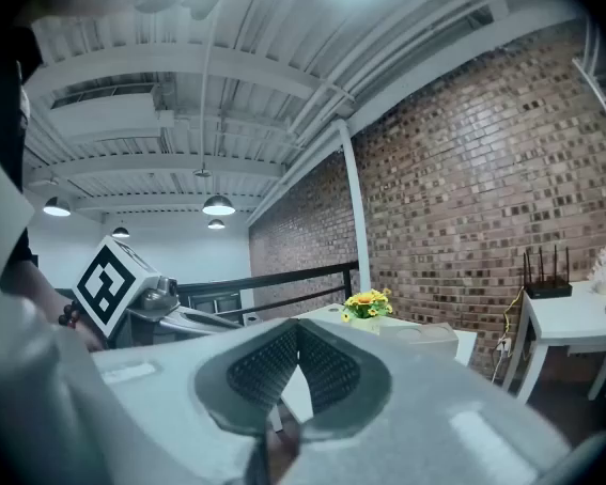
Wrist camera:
Operator: Point to any box, then give the depth in feet.
Robot: column 424, row 341, 1.2 ft
Operator: Of the two, pixel column 309, row 301 and pixel column 415, row 224, which is closest to the camera?
Robot: Pixel column 415, row 224.
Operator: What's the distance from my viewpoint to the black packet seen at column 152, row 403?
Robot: No black packet in view.
